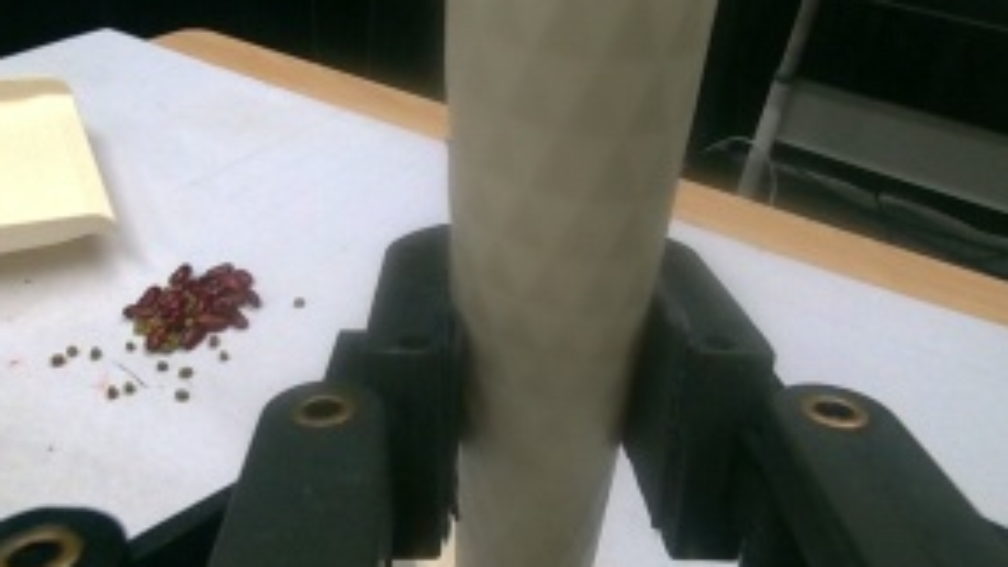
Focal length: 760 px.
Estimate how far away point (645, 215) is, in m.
0.074
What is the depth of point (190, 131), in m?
0.530
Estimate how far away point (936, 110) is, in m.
1.523
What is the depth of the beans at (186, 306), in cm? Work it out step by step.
Physical size ~ 6.0 cm
Edges: (136, 327), (253, 280)
Size in pixels = sqrt((253 - 136)**2 + (327 - 280)**2) = 126 px
Depth = focal length * physical size / size in pixels = 760 * 6.0 / 126 = 36.2 cm
